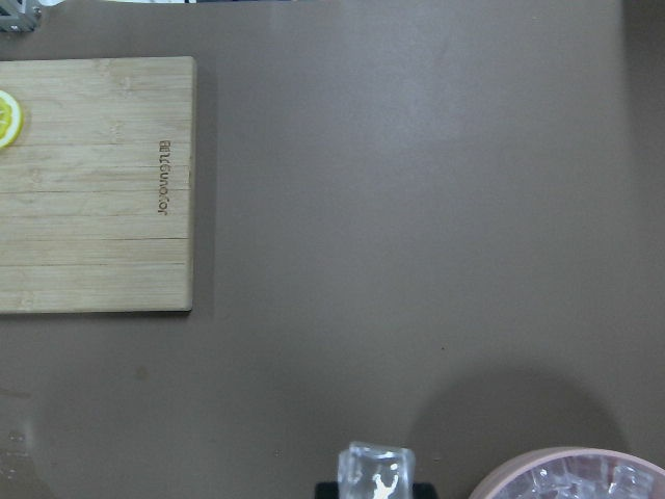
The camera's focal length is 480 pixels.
Could you tell me how far apart point x=560, y=36 and point x=145, y=339 really are, in inches? Use a full sentence.
From point x=560, y=36 to point x=145, y=339 it is 19 inches.
At what distance from the camera does point x=467, y=210 appear, in inches? Use a full sentence.
The range from the camera to point x=467, y=210 is 18 inches.
From the camera, how far is point x=290, y=366, in inches? Use a full sentence.
From where the picture was taken, point x=290, y=366 is about 17 inches away.
Please give distance of point x=231, y=444 from point x=620, y=41. Give it in inches. Use a full sentence.
The straight-line distance between point x=231, y=444 and point x=620, y=41 is 21 inches.
So how far is point x=290, y=366 from point x=467, y=210, in inches? Use a full sentence.
The Euclidean distance from point x=290, y=366 to point x=467, y=210 measures 9 inches.
